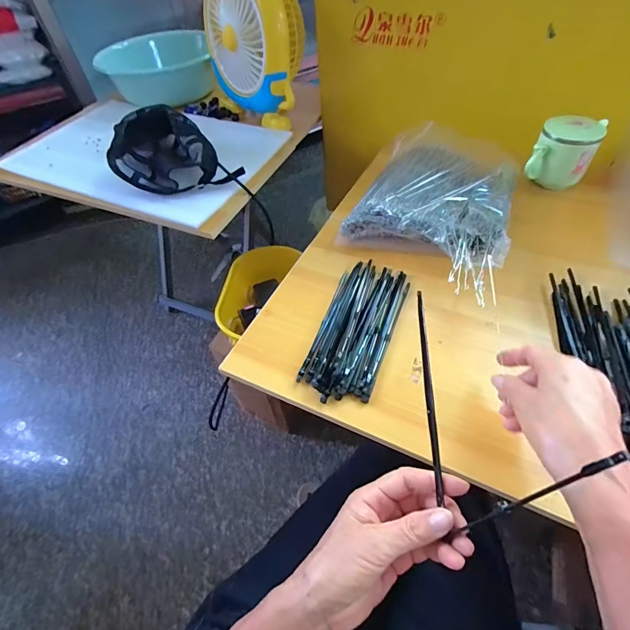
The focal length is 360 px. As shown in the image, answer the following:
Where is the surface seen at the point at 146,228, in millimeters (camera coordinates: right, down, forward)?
(-661, -340, 1426)

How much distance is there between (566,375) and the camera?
26.2 cm

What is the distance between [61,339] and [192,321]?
41.2 cm

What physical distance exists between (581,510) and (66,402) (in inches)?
44.90

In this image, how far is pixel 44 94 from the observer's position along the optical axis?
50.79 inches

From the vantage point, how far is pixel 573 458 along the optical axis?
22.8cm

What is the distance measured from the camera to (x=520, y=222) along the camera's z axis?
540 mm

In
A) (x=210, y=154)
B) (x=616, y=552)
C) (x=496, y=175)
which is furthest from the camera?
(x=210, y=154)

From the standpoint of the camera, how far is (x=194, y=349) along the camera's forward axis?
1.077 m

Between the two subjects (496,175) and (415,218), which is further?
(496,175)

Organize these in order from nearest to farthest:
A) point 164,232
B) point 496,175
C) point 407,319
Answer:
point 407,319
point 496,175
point 164,232

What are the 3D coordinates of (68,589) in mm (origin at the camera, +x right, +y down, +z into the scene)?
(-485, 540, 717)

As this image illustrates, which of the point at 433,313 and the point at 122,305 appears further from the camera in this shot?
the point at 122,305

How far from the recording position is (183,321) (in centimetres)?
113.2

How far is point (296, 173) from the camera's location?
5.378 ft

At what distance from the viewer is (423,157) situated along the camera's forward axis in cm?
54.1

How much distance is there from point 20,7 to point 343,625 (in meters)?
1.759

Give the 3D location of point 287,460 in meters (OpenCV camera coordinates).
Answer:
(-0.065, 0.342, 0.856)

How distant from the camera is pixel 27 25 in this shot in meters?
1.175

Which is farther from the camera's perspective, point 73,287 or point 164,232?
point 73,287

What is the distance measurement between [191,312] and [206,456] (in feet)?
1.491

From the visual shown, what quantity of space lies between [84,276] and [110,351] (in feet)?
1.361

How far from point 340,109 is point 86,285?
3.466 feet
